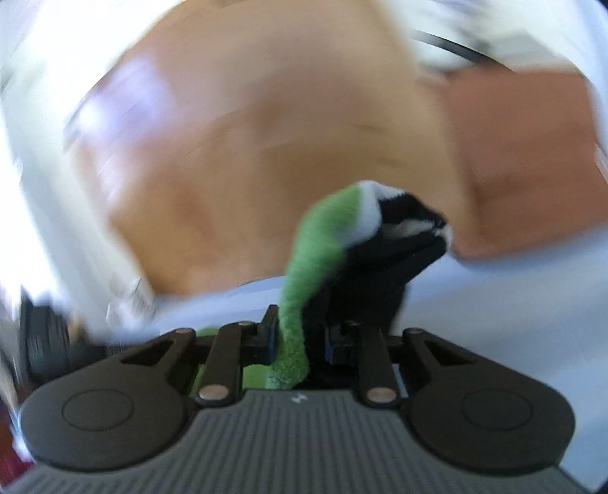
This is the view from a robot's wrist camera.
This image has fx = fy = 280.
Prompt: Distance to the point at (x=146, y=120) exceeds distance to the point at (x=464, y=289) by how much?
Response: Roughly 21.9 cm farther from the camera.

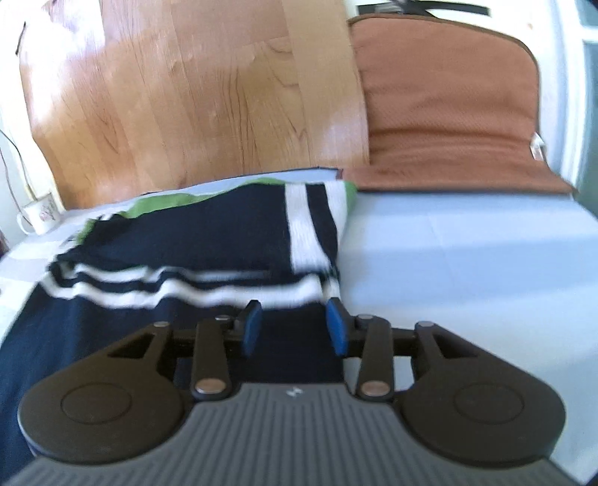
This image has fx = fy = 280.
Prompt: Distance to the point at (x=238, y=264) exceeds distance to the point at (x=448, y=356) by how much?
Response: Roughly 15.8 cm farther from the camera.

